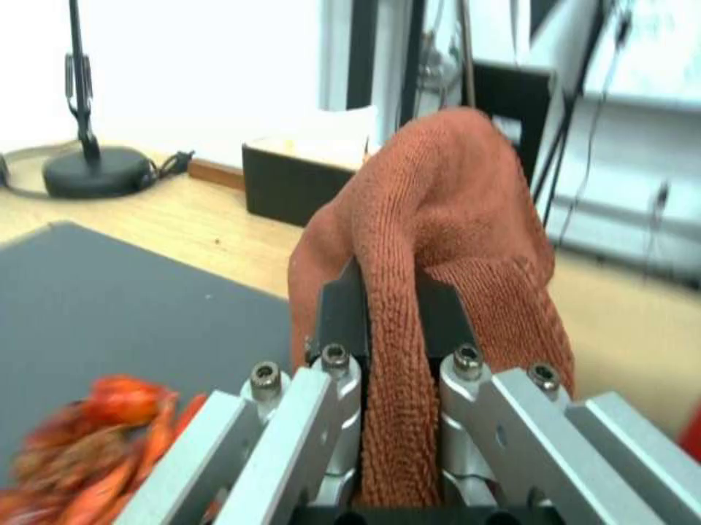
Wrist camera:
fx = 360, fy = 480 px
(1) How far do you reckon point (52,208) is from the towel near (438,241), in metres?
Solution: 0.634 meters
(2) How far do you reckon point (621,352) is from point (626,314), in metres?
Solution: 0.066 meters
(3) How far do you reckon point (310,406) is from point (292,232), in metres?
Solution: 0.461 meters
(4) How far do you reckon point (370,219) is from point (198,476), in metres?
Solution: 0.072 meters
(5) Work out how far the towel near (438,241) is from the camera's viewpoint. Measure in metres.
Solution: 0.132 meters
(6) Which is nearer to the camera, would you say: point (310,406) or point (370,219)?
Solution: point (310,406)
(7) From the camera, how far is point (198,476), in metres?
Solution: 0.064 meters
(8) Compared to point (621,352), how much farther from the lens is point (52,208), in metres?
Solution: 0.182 meters
